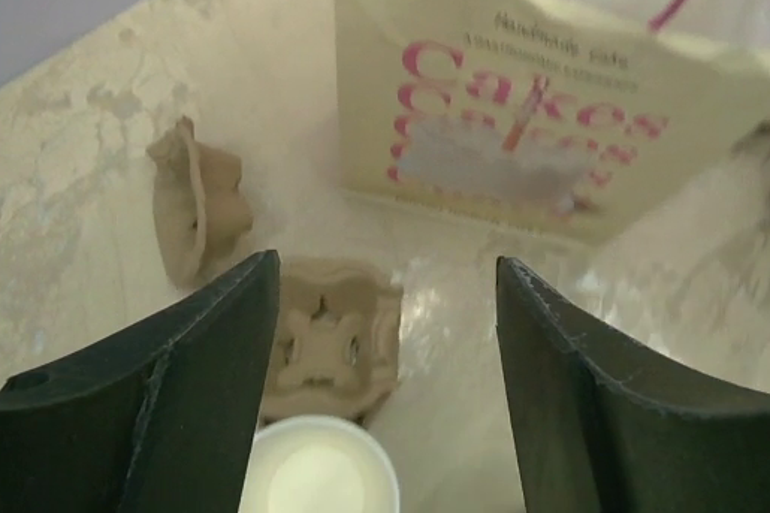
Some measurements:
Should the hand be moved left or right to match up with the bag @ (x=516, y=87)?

Right

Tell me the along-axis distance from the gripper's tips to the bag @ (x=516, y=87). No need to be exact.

0.14 m

